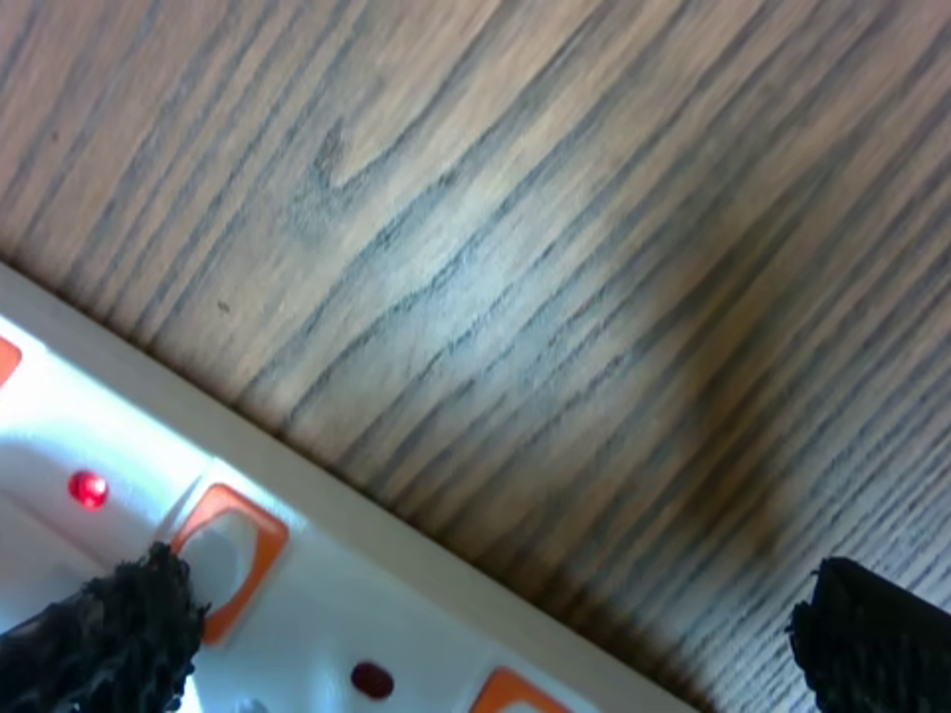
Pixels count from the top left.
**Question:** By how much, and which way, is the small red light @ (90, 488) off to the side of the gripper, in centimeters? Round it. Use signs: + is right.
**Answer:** -7

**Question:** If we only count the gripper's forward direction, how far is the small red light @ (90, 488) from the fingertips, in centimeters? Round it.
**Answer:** 1

